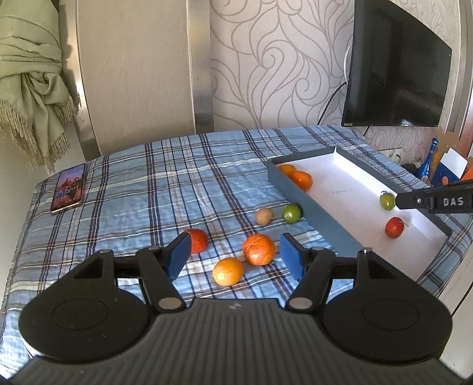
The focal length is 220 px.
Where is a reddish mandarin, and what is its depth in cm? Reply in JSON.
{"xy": [259, 249], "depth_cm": 24.3}
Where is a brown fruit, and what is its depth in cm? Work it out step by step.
Pixel: (264, 216)
Opposite edges: (255, 218), (273, 214)
Span in pixels = √((273 − 255)² + (218 − 214)²) = 18 px
True span ≈ 2.6 cm
Distance from the camera = focal length × true span ÷ span in pixels = 220 × 2.6 ÷ 18 = 31.8 cm
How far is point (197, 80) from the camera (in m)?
0.512
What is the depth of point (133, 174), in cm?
41.4
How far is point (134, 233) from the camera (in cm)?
29.2
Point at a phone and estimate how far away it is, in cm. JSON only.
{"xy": [69, 188], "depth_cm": 36.7}
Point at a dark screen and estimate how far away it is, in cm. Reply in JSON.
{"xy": [396, 68], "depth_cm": 60.7}
